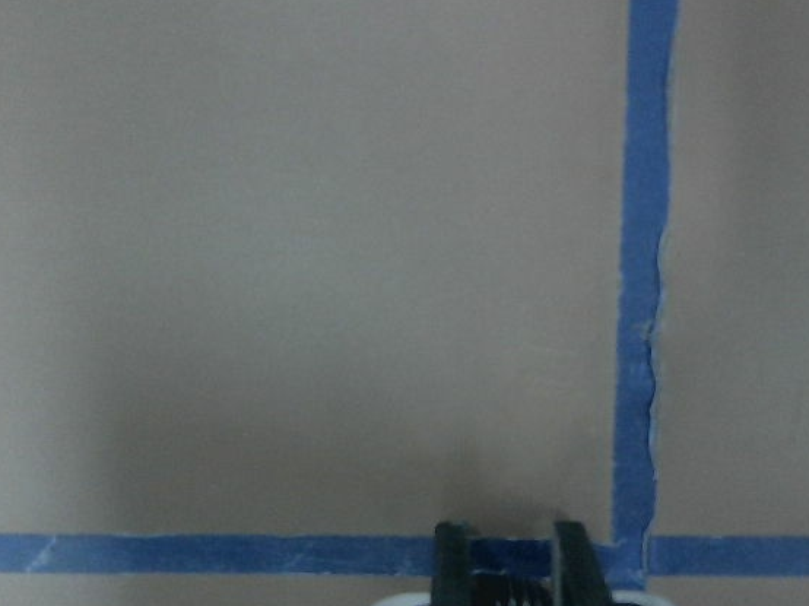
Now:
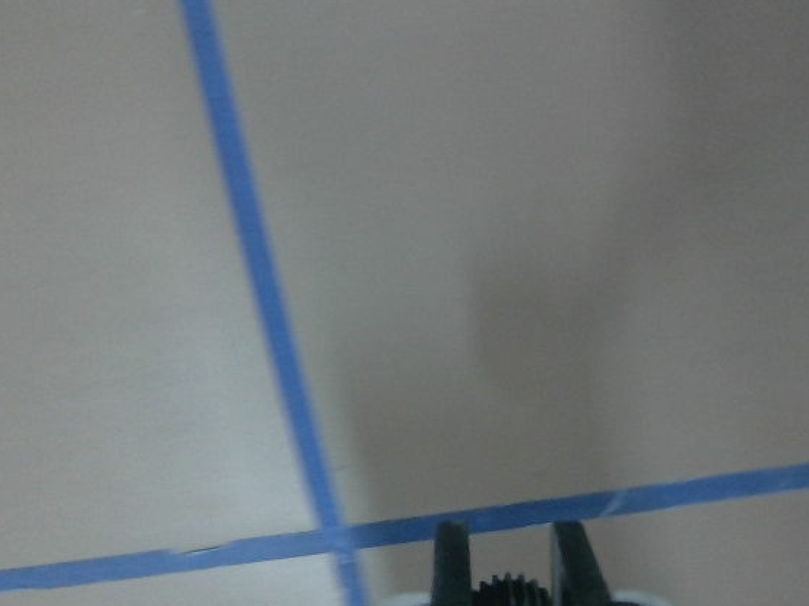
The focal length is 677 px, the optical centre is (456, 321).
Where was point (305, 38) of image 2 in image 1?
out of view
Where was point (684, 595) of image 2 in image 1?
out of view
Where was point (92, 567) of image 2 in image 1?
out of view
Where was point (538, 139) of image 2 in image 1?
out of view
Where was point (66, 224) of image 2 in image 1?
out of view
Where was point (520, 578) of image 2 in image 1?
moved
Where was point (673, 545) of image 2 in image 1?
out of view
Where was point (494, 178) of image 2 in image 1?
out of view
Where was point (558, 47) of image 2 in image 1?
out of view
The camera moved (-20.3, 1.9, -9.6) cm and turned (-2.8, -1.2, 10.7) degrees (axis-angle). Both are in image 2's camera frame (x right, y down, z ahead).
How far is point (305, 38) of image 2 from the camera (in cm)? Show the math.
In image 1: out of view, so can't triangulate
Depth ≈ 23.8 cm
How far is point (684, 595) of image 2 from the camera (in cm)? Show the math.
In image 1: out of view, so can't triangulate
Depth ≈ 27.9 cm
